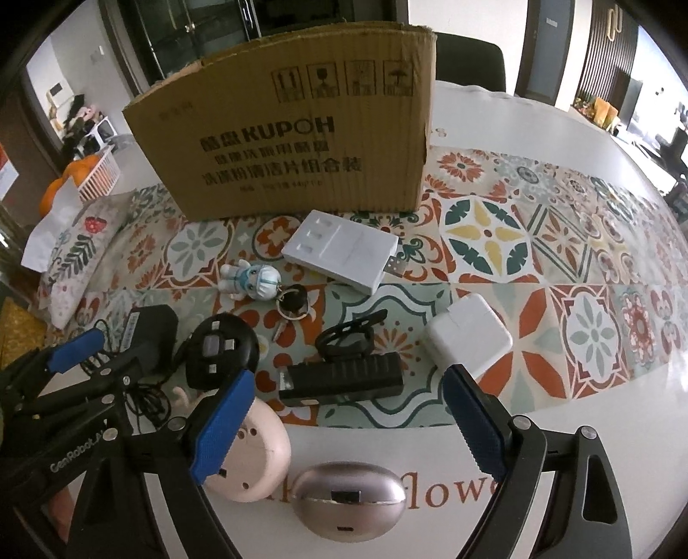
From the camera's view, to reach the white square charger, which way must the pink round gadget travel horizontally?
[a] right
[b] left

[a]

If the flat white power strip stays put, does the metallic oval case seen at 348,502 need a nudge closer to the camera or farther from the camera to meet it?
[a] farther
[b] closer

[a]

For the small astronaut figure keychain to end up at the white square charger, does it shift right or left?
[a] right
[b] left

[a]

